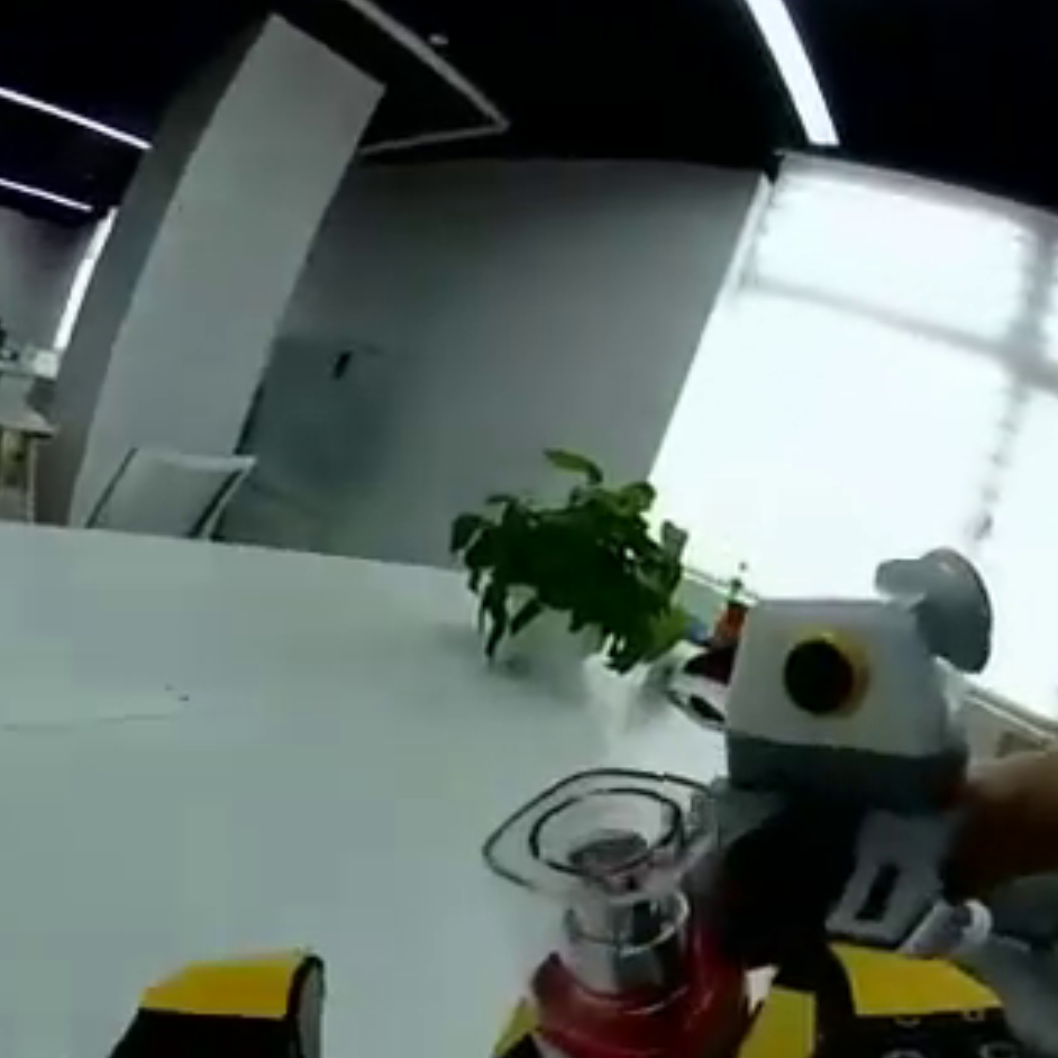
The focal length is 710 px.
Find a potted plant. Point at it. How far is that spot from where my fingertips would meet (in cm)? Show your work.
Where the fingertips would meet: at (558, 908), depth ≈ 12.4 cm
Potted plant: at (581, 567), depth ≈ 101.2 cm
Ahead = object depth − fingertip depth = 101.2 − 12.4 = 88.8 cm
Right of the fingertips ≈ 1.5 cm
Down from the fingertips ≈ -14.5 cm
Straight-line distance = √(ahead² + right² + down²) = √(88.8² + 1.5² + (-14.5)²) = 90.0 cm
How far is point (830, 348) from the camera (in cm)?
236.3
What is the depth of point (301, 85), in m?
2.170
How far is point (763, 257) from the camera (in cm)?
247.6
